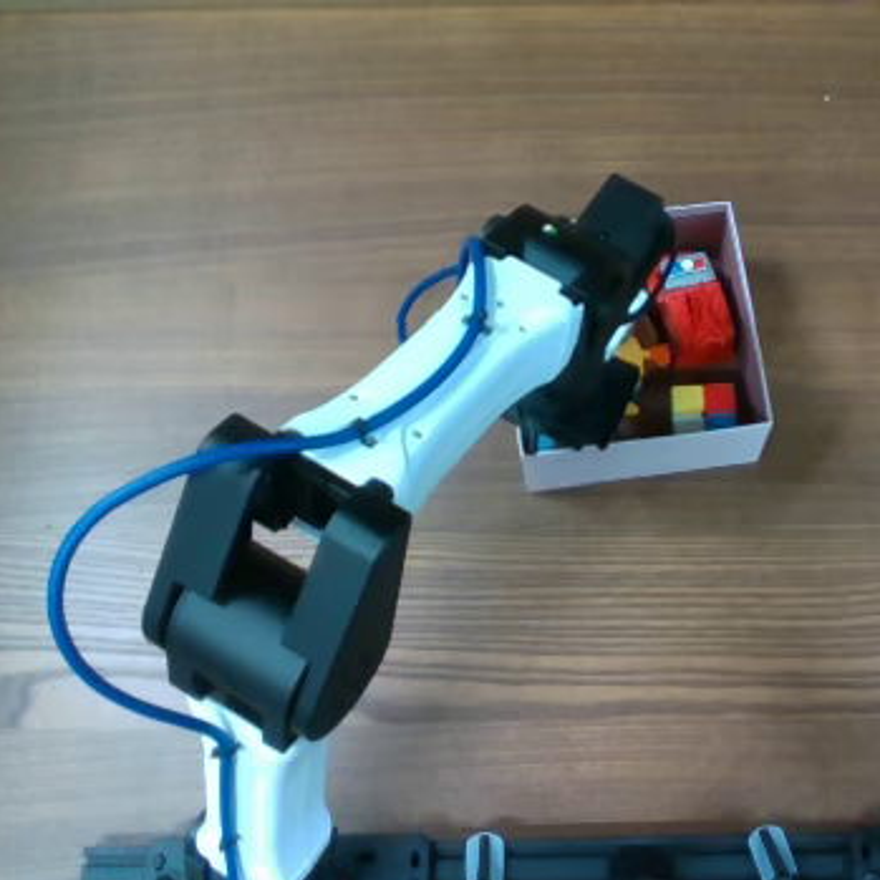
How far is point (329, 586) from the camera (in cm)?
46.7
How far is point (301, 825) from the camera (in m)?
0.65
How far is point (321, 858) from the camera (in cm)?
69.3
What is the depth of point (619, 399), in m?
0.79
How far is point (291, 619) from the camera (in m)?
0.48
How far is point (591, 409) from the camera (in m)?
0.79
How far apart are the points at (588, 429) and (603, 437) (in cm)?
1.2
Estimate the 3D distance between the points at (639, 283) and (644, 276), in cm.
0.6
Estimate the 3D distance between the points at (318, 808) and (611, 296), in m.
0.34
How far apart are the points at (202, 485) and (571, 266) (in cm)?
22.7
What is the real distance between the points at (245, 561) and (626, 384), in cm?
34.5
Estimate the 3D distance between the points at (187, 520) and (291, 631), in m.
0.06
